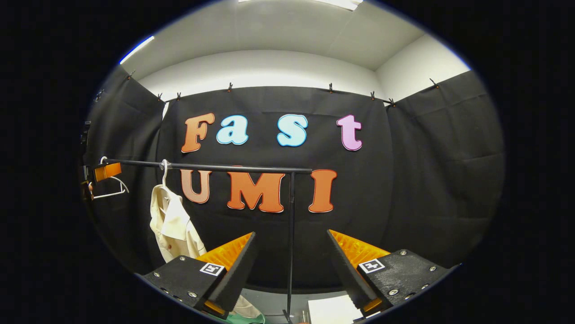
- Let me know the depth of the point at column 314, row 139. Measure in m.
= 0.950
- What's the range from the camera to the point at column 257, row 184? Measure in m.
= 0.903
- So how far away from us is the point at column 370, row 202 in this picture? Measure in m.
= 0.923
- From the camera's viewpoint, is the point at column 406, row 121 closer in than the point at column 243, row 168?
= No.
